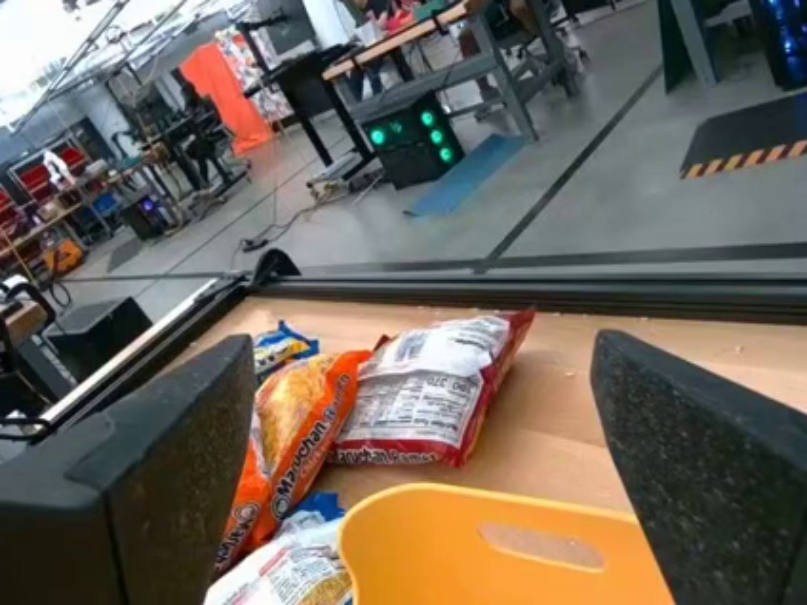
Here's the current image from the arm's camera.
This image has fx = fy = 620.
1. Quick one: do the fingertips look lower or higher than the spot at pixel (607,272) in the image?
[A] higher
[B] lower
[B]
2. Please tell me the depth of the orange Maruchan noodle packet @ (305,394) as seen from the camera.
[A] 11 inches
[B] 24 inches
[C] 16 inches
[C]
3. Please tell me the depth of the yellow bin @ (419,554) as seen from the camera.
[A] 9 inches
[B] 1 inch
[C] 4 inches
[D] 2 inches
[A]
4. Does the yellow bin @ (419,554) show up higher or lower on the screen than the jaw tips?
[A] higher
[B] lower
[B]
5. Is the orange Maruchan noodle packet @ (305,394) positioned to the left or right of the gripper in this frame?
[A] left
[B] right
[A]
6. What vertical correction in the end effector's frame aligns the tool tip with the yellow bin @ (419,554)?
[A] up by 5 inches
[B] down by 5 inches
[B]
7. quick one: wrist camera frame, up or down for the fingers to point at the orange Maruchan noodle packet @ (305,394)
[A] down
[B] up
[A]
